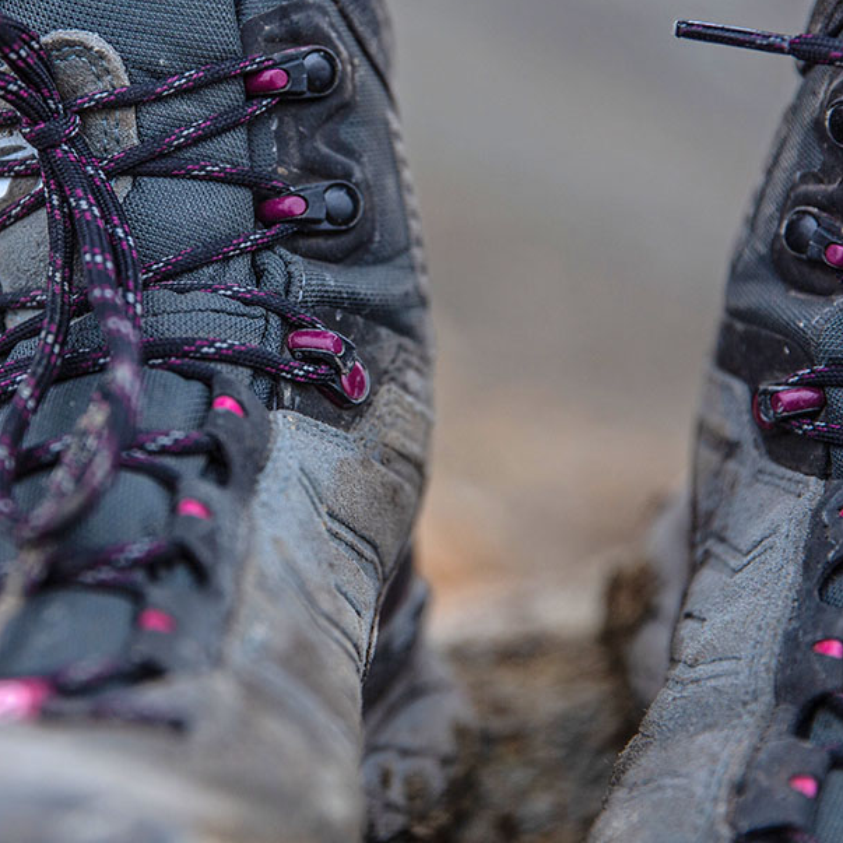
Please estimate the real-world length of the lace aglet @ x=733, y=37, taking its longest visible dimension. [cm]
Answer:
Around 2.3 centimetres, longest side.
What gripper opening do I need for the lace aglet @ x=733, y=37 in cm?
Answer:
I'd put it at 0.4 centimetres.
